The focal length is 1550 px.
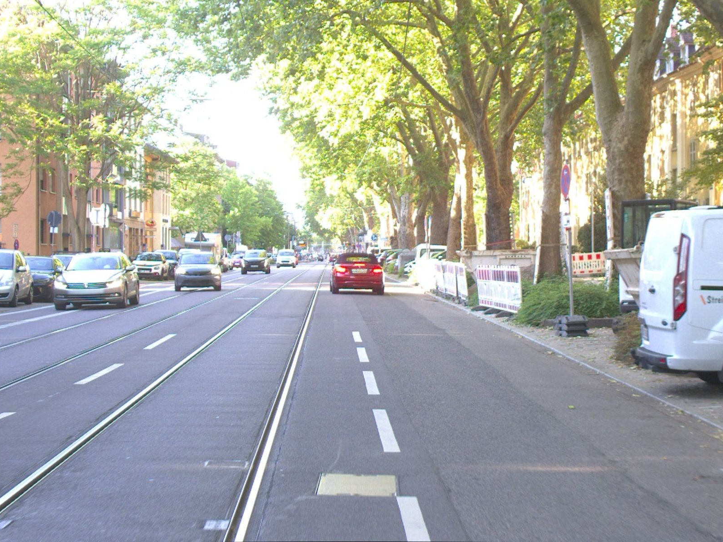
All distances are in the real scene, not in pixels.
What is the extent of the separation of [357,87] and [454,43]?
570 centimetres

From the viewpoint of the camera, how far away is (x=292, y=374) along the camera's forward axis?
59.8ft

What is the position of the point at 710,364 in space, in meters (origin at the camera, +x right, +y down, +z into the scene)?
(3.55, 0.95, 15.82)

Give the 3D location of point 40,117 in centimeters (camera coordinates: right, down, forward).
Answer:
(-1483, -706, 7131)

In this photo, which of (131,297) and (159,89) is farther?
(159,89)

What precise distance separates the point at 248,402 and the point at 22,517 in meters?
6.40

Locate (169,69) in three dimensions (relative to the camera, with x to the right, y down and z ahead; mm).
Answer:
(-9555, -9938, 76754)

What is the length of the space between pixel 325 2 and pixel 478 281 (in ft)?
38.7

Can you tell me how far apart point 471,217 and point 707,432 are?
6103cm

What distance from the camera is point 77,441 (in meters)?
12.0

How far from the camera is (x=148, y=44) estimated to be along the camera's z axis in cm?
7560

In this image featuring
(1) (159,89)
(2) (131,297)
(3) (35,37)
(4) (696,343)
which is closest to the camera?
(4) (696,343)

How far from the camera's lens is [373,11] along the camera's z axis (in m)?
48.5

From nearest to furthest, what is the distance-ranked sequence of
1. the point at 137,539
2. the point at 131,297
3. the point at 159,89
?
the point at 137,539 → the point at 131,297 → the point at 159,89

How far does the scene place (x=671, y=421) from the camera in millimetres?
14326

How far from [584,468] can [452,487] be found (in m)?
1.65

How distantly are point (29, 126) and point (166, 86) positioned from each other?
26.9 feet

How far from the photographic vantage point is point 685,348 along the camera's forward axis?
1591 centimetres

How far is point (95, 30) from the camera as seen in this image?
7580 cm

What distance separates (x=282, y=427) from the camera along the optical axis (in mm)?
13277

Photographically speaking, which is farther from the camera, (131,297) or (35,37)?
(35,37)

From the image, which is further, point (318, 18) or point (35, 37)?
point (35, 37)

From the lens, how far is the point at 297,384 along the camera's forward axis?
1688cm
